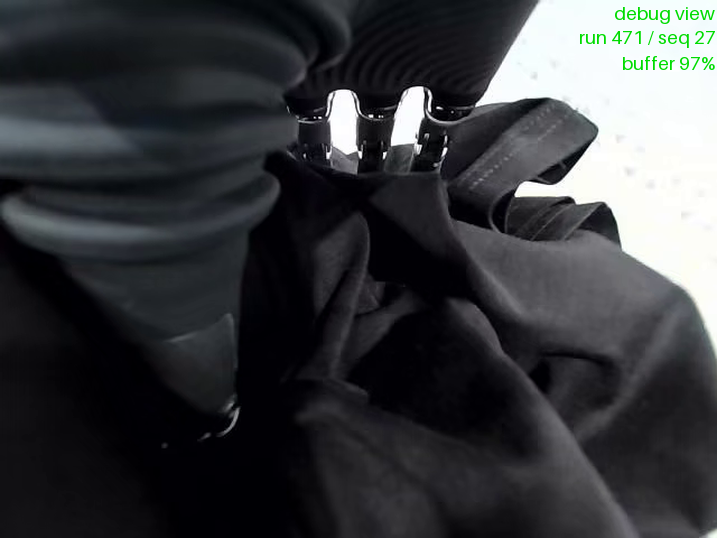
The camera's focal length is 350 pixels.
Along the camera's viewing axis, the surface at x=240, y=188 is 0.06 m out.
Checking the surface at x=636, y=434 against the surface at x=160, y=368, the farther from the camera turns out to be the surface at x=636, y=434.
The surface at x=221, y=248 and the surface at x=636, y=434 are 0.13 m apart.
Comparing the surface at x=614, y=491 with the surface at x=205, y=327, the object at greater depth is the surface at x=614, y=491.
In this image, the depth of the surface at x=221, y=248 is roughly 0.06 m.
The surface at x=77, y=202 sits 0.05 m from the camera.
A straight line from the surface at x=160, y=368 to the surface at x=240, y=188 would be 0.04 m long.
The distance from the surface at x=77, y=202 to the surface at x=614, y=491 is 0.15 m.
